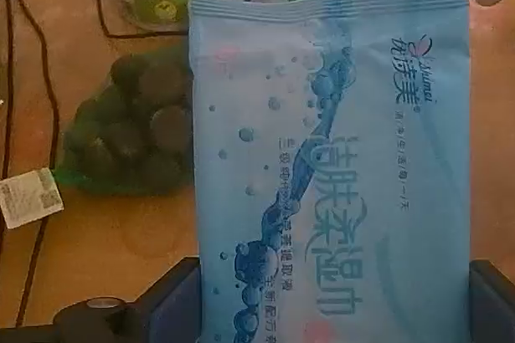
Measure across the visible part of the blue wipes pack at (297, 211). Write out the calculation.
Physical size ≈ 6.1 cm
Edges: (195, 211), (469, 211)
Size in the image = 469 - 195 = 274 px
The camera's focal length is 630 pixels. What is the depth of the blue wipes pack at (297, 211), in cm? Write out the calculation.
Distance from the camera = focal length × physical size / size in the image = 630 × 6.1 / 274 = 14.0 cm
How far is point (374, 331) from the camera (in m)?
0.13
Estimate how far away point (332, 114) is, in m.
0.14
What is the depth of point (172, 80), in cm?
38.4
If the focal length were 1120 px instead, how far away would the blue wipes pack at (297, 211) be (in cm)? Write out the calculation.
Distance from the camera = focal length × physical size / size in the image = 1120 × 6.1 / 274 = 24.9 cm
